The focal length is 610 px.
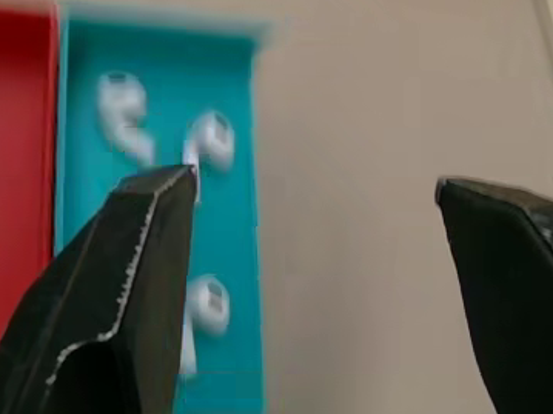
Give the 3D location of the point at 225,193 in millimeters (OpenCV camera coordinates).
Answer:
(-19, -5, 229)

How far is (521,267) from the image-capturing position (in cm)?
7.6

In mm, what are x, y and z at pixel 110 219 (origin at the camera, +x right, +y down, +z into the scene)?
(-20, 1, 74)

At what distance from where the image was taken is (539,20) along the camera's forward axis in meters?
0.33

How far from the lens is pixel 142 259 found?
69mm

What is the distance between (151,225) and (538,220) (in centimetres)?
4.7

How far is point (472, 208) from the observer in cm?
9.0

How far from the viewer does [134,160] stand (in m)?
0.22

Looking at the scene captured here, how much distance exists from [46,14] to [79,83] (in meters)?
0.03

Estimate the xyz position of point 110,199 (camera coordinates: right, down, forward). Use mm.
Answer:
(-21, -1, 77)

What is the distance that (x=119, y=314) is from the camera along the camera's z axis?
0.207 feet

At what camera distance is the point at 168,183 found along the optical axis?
0.272ft

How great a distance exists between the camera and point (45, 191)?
0.672 ft

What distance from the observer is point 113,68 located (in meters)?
0.21
